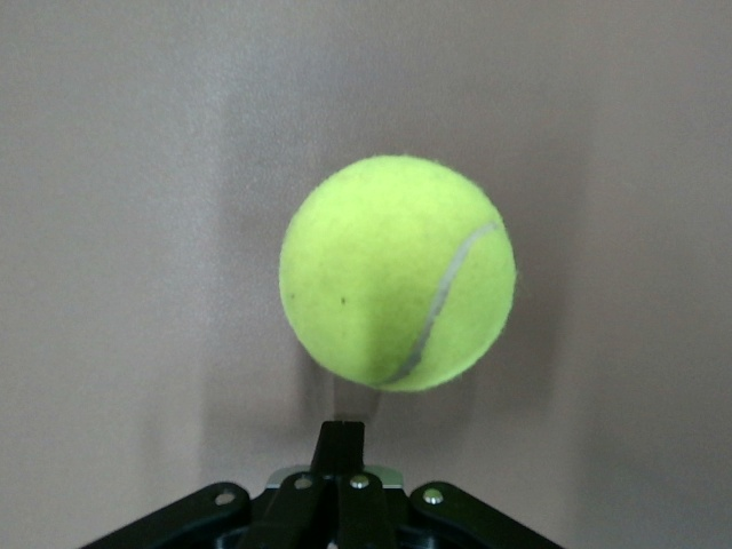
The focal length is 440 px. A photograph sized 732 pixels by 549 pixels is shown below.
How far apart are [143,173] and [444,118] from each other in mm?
104

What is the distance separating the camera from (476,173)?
0.514 ft

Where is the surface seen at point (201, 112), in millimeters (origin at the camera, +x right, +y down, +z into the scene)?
(-56, -56, 147)

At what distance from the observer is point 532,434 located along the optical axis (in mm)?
169

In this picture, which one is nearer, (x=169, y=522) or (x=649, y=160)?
(x=169, y=522)

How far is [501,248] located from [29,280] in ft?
0.504

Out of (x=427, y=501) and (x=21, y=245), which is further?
(x=21, y=245)

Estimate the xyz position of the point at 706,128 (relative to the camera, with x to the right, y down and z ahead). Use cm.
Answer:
(12.3, -5.5, 16.1)

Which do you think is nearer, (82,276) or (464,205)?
(464,205)

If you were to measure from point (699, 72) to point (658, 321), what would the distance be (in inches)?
3.61

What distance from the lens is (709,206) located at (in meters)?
0.164

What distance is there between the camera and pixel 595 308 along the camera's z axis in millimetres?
165

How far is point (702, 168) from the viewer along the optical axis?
0.533 feet

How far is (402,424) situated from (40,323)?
5.19 inches

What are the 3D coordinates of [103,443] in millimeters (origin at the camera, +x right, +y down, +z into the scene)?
(-95, 58, 157)

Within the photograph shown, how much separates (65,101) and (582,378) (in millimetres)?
206

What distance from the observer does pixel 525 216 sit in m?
0.160

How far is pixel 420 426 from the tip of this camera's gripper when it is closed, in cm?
3.0

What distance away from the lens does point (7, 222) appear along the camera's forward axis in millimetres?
146

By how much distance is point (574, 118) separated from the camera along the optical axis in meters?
0.157

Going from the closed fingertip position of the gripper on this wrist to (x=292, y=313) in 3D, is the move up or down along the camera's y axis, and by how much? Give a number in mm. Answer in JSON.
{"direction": "up", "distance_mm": 53}

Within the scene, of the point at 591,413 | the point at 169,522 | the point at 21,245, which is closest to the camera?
the point at 169,522

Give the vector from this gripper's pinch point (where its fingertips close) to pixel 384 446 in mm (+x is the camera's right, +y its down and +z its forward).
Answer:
(16, 0, 1)

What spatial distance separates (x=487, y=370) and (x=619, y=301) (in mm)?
56

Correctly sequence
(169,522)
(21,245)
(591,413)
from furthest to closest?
(591,413), (21,245), (169,522)

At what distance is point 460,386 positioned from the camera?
0.165 meters

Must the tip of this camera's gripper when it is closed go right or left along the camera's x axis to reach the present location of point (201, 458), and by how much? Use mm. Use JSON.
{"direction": "left", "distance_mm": 51}
